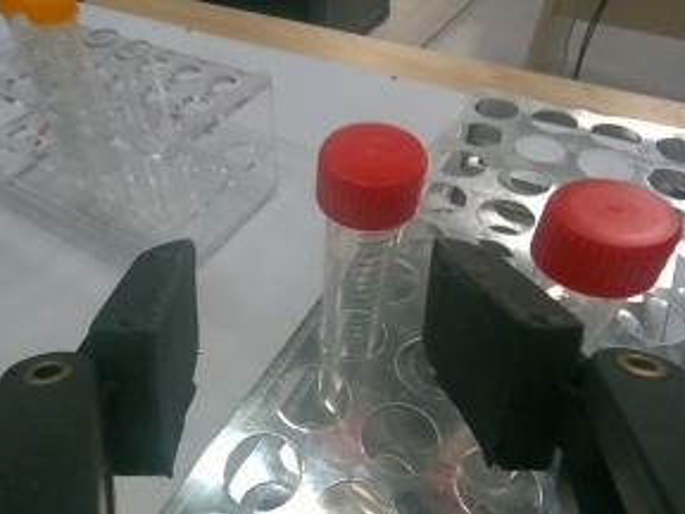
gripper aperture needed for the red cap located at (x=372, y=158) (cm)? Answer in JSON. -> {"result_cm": 2.0}
